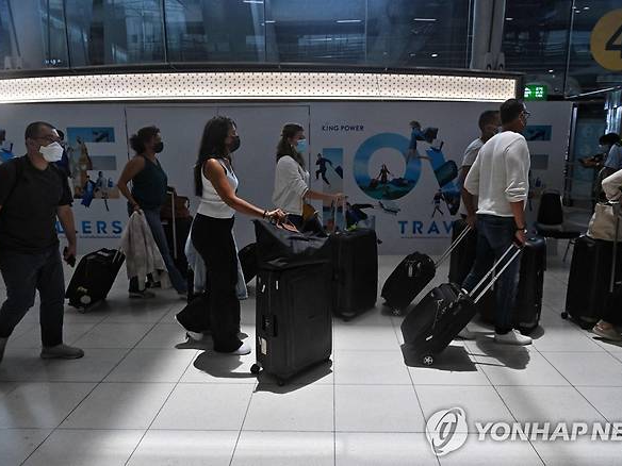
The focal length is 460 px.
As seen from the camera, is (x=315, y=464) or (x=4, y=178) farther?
(x=4, y=178)

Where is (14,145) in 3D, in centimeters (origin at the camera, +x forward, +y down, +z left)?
(599, -112, 378)

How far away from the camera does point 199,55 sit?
9.01 m

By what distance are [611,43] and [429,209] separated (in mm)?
5543

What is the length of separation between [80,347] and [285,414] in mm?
1793

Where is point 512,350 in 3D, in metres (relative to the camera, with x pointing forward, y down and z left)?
(3.25, 0.84, -1.44)

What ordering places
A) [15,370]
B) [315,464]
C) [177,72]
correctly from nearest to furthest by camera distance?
[315,464]
[15,370]
[177,72]

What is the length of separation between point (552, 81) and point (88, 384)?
9.33 metres

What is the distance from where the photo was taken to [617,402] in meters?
2.53

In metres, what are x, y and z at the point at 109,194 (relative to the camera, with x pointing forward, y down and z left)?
(5.97, -0.50, 2.58)

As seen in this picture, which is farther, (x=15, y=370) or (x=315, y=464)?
(x=15, y=370)

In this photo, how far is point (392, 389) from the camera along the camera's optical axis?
2693 millimetres

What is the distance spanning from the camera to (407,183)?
229 inches

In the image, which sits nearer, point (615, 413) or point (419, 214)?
point (615, 413)

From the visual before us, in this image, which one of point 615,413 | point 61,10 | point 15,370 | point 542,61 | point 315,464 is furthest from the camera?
point 542,61

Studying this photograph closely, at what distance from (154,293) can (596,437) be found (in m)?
3.85

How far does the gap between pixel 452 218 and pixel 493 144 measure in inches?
111

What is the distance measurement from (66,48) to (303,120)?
4.72 meters

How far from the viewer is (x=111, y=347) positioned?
11.1ft

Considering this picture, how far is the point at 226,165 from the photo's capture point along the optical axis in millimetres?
2926

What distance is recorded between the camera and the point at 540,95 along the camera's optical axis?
21.6 ft

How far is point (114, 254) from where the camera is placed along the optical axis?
428cm

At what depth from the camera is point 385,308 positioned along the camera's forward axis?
414cm
